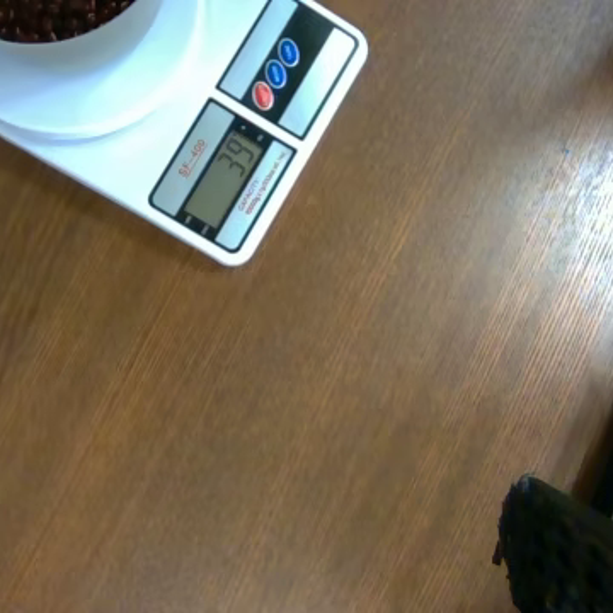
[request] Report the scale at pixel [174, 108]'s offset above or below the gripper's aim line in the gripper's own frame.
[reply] 1.5 inches up
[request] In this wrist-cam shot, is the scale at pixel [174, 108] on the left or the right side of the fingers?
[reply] left
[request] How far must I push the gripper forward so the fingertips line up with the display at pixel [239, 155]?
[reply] 9.2 inches
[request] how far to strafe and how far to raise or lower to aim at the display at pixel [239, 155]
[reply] 0.3 inches to the left; 0.6 inches up
